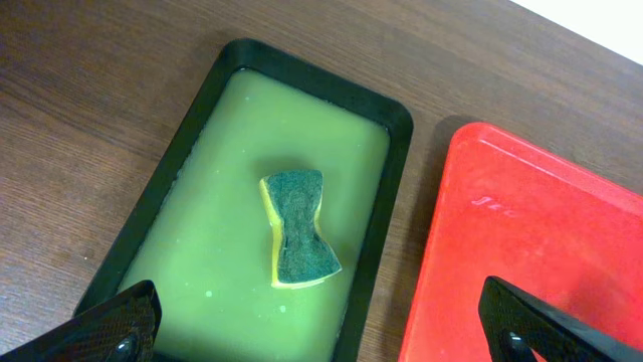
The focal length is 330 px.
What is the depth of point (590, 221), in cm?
37.8
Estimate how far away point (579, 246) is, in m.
0.362
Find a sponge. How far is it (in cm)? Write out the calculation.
Pixel: (304, 259)
Endpoints: (293, 170), (308, 285)
Size in pixels = √((308 - 293)² + (285 - 170)²) = 116 px
Physical size ≈ 9.6 cm
Depth = focal length × physical size / size in pixels = 330 × 9.6 / 116 = 27.3 cm
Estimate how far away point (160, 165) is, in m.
0.248
